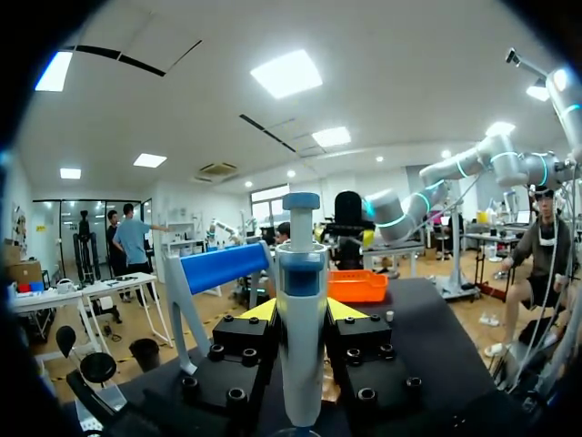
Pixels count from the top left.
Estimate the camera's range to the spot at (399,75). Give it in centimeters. 147.8
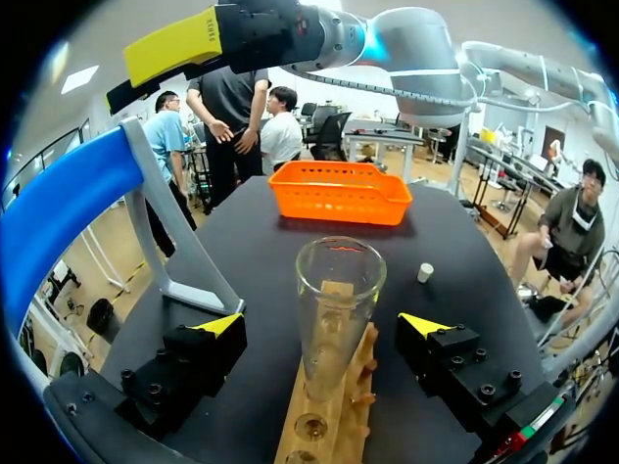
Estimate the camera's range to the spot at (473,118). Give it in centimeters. 344.6
